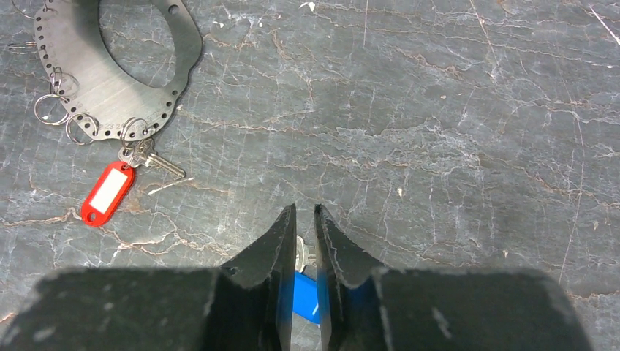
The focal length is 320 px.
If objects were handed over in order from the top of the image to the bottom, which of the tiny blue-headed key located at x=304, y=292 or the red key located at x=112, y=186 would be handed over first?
the red key
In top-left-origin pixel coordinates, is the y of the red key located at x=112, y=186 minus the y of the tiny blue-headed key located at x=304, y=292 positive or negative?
negative
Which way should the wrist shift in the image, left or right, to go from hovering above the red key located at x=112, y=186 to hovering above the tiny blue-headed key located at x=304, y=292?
right
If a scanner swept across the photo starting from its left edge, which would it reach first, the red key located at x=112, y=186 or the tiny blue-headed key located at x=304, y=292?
the red key
